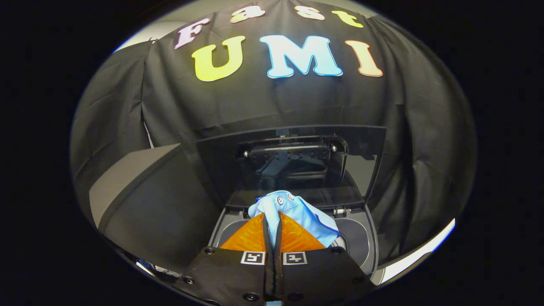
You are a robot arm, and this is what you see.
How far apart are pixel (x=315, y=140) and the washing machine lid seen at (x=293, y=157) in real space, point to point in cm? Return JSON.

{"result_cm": 4.8}

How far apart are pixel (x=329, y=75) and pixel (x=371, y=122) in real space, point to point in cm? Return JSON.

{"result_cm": 35.1}

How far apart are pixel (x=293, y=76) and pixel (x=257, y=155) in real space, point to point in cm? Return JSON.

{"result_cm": 48.6}

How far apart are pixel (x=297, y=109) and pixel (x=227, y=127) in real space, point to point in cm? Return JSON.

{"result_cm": 34.6}

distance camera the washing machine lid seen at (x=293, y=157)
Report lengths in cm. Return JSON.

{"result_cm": 22.8}

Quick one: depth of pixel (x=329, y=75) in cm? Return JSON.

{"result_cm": 49.9}

